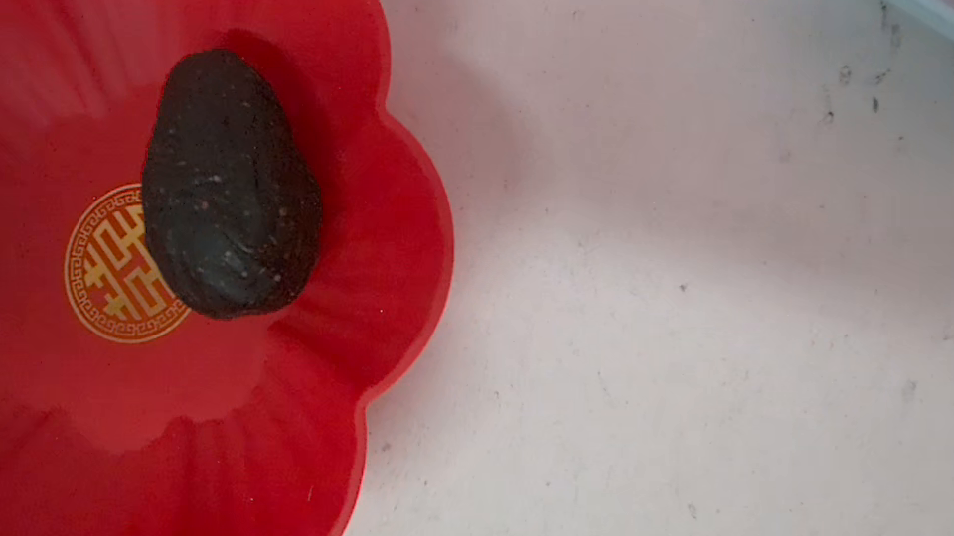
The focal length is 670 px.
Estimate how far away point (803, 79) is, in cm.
25.8
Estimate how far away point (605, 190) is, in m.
0.258
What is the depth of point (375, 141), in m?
0.228
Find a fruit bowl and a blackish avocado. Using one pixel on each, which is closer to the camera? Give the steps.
Fruit bowl: pixel (20, 447), depth ≈ 25.4 cm
Blackish avocado: pixel (232, 195), depth ≈ 21.4 cm
Compare the depths: 21.4 < 25.4
Closer to the camera: blackish avocado
